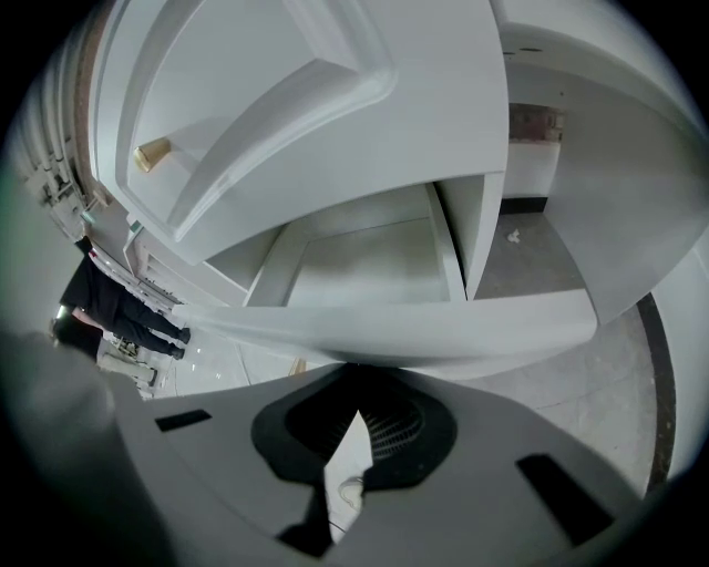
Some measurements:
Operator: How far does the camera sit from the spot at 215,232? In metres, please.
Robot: Roughly 0.132 m.
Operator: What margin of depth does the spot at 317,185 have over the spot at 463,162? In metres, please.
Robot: 0.025 m farther.
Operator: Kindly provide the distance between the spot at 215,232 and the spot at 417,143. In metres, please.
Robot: Just about 0.183 m.
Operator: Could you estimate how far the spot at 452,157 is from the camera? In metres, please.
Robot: The depth is 0.064 m.
